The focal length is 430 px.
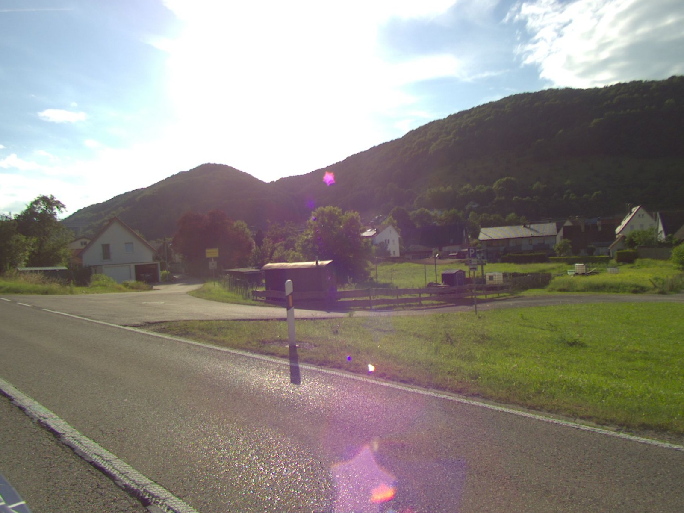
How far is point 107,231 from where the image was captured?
53773 millimetres

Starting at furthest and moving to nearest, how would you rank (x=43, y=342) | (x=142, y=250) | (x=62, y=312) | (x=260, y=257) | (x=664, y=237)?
(x=664, y=237) > (x=260, y=257) > (x=142, y=250) > (x=62, y=312) > (x=43, y=342)

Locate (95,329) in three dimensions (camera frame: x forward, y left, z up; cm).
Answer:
(890, 529, -153)

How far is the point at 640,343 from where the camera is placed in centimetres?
985

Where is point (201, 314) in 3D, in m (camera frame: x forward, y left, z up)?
(12.98, 4.36, -1.76)

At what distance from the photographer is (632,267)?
2420 inches

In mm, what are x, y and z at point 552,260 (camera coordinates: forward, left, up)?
(73466, -35178, -709)

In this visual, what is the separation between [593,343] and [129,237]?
5648 cm

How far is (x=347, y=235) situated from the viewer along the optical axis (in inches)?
1911

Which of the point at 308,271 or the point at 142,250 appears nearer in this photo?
the point at 308,271

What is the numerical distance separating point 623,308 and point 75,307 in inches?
869

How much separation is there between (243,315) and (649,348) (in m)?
10.5

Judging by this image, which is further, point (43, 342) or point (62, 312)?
point (62, 312)

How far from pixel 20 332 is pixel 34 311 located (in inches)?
184

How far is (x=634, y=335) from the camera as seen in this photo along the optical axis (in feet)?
37.5

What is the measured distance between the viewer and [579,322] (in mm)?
14297

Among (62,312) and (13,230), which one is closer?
(62,312)

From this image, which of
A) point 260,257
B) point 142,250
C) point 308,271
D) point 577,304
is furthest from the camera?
point 260,257

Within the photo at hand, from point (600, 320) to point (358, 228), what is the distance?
118ft

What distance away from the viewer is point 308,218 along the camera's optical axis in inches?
2008

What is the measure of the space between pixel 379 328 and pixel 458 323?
9.81 feet

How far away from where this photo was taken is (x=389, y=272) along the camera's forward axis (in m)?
68.7

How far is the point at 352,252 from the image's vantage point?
48451mm
